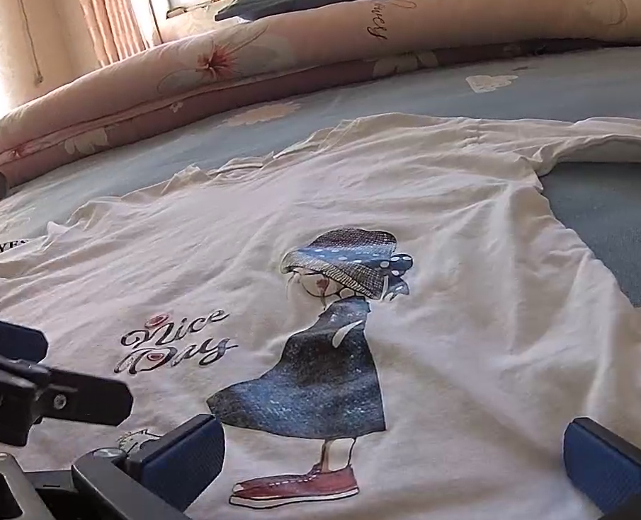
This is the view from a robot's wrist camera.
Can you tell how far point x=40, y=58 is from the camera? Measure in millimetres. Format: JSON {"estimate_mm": 2456}
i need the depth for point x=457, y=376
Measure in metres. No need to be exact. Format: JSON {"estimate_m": 0.18}
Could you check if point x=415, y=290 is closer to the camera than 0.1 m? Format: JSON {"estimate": false}
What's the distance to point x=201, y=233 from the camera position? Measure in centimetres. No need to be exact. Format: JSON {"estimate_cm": 40}
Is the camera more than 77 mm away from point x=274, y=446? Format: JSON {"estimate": true}
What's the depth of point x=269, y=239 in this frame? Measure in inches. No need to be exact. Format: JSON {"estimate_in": 13}
